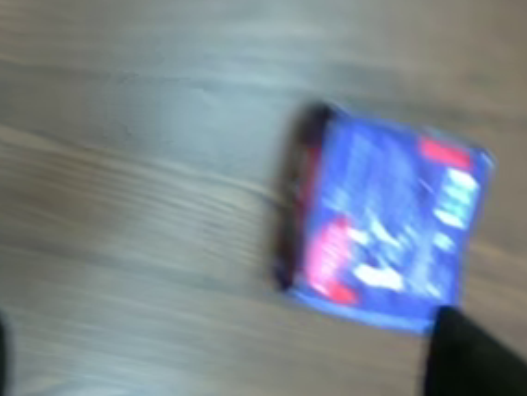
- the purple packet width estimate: 0.113 meters
